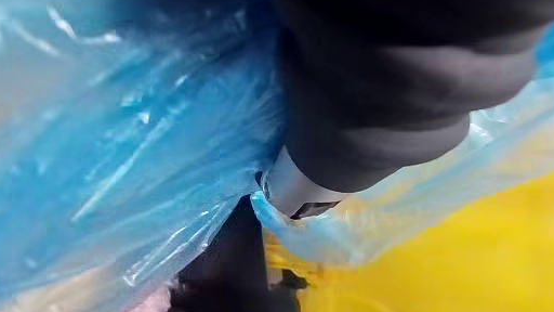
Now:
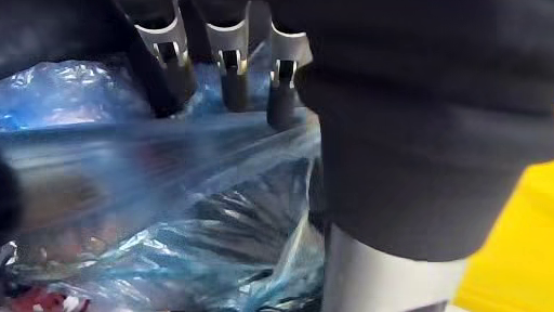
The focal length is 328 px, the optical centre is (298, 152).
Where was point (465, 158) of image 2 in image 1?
moved
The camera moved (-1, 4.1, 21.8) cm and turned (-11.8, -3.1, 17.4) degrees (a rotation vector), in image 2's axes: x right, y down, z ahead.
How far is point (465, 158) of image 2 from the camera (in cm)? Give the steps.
In image 1: it moved, so can't triangulate
Depth by eye ~ 6.3 cm
